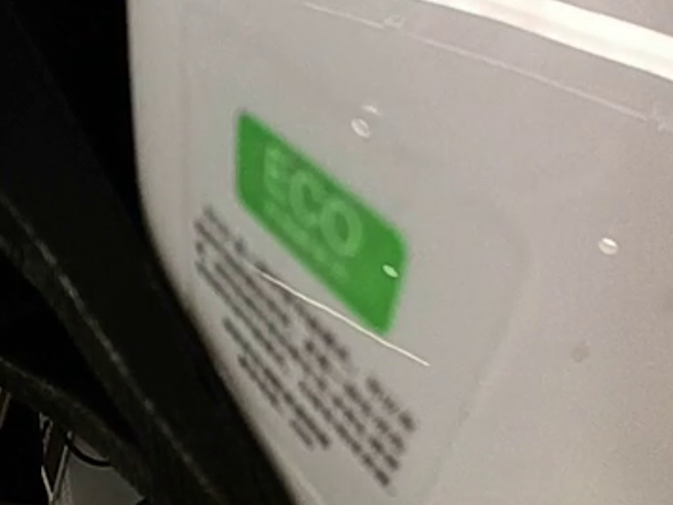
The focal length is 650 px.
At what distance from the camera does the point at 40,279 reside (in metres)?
0.06

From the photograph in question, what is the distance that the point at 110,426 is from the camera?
6.7 cm

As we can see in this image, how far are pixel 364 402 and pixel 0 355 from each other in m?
0.07

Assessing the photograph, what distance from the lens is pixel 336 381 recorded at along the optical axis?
39 mm

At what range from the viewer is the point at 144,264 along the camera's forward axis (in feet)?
0.19

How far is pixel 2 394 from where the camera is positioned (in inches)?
47.59

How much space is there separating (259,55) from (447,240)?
1.5cm

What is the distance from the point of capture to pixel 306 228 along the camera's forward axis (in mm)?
37

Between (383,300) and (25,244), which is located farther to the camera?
(25,244)

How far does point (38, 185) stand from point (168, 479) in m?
0.03

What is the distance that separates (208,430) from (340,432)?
0.051 ft

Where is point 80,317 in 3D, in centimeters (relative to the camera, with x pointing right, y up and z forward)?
(-2.3, -0.6, 5.5)

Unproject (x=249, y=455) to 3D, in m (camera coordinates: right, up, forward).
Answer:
(-0.007, -0.017, 0.052)

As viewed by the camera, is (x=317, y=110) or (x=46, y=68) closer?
(x=317, y=110)

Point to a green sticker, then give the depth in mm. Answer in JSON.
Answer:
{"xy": [317, 221], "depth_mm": 36}

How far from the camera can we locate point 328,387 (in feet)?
0.13

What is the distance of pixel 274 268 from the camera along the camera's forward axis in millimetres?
40
